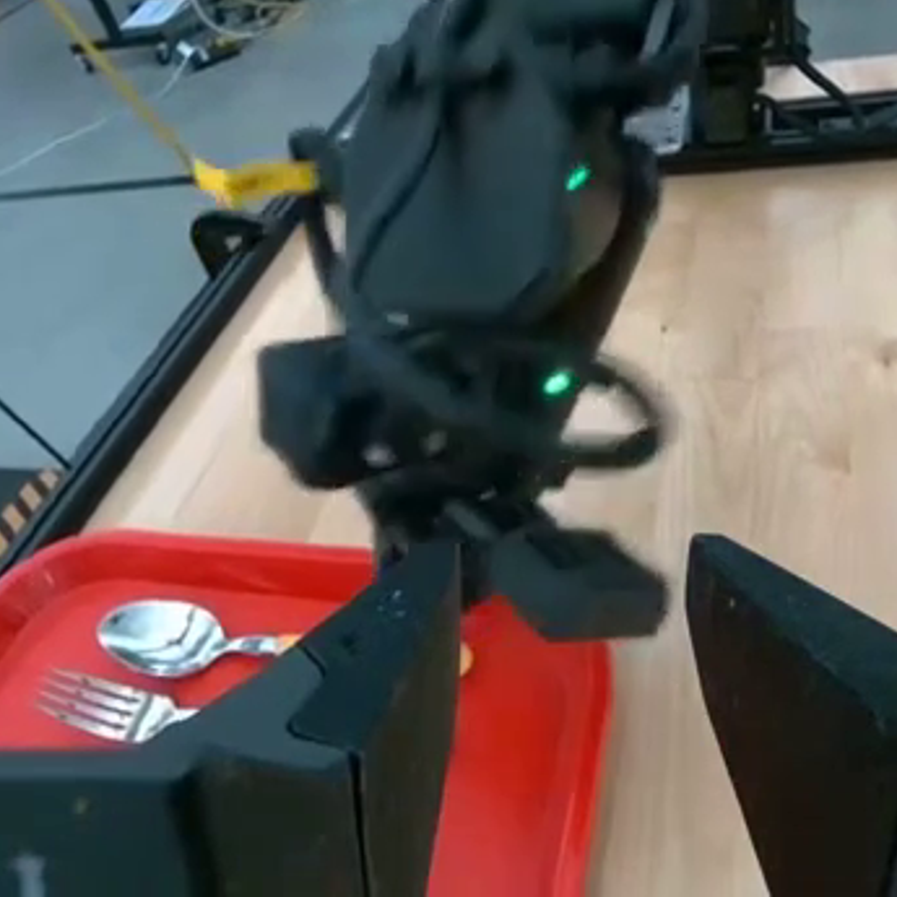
Query: Would the spoon near (x=165, y=638) have to move leftward in the picture to reach its centre?
Result: No
Query: After mirroring the image top-to-bottom, is the spoon near (x=165, y=638) on the left or right side?
Result: Left
